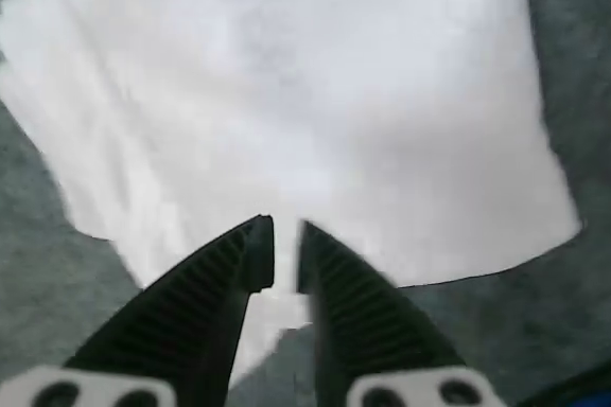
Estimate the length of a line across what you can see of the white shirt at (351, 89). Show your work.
Physical span ≈ 18.9 cm
Edges: (40, 153), (534, 52)
Apparent span = √((534 − 40)² + (153 − 52)²) = 504 px
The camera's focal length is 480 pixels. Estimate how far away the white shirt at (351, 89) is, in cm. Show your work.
Distance = focal length × physical span ÷ apparent span = 480 × 18.9 ÷ 504 = 18.0 cm
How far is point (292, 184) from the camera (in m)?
0.190
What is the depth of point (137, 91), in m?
0.176
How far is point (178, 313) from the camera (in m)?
0.093
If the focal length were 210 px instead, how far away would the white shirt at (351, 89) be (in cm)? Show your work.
Distance = focal length × physical span ÷ apparent span = 210 × 18.9 ÷ 504 = 7.9 cm
